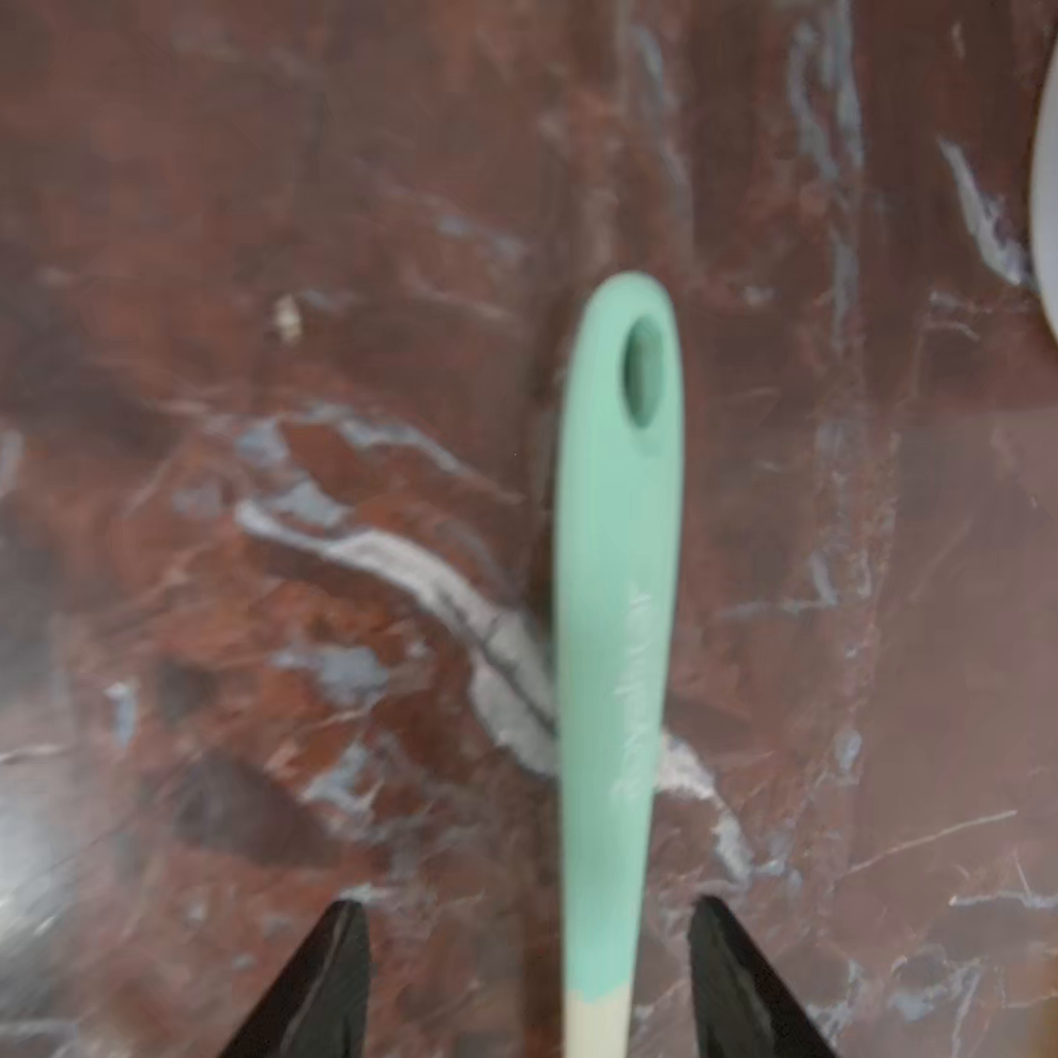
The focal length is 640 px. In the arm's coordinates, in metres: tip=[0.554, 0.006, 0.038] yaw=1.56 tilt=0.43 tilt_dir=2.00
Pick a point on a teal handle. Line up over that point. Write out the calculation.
Teal handle: pixel (624, 399)
Going straight down, the gripper lands at: (489, 840)
Gap right in the picture ≈ 0.019 m
Gap up in the picture ≈ 0.071 m
Picture right, in the arm's axes = (cos(yaw), sin(yaw)) = (cos(1.56), sin(1.56)) = (0.011, 1.000)
Picture up, in the arm's axes = (-sin(yaw), cos(yaw)) = (-1.000, 0.011)
Move = gap right × picture right + gap up × picture up = 0.019 × (0.011, 1.000) + 0.071 × (-1.000, 0.011) = (-0.071, 0.020) m
Goal = tip + move = (0.554, 0.006) + (-0.071, 0.020) = (0.483, 0.026) m
Length of the move = √((-0.071)² + 0.020²) = 0.074 m
Lined up to begin with (within 0.02 m)? 0.074 ≥ 0.02, so no
